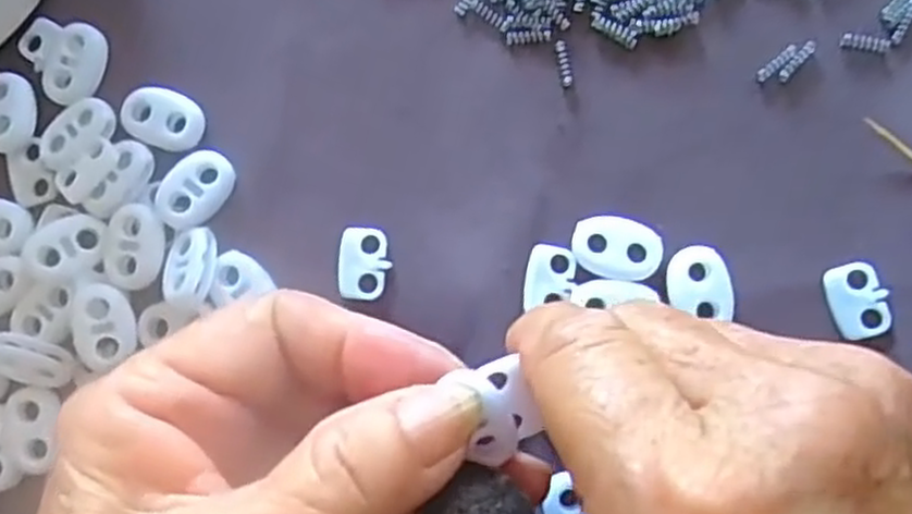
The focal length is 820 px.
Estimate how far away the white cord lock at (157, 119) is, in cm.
22.0
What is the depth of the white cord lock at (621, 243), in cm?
20.9
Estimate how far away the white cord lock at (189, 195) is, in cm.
21.5
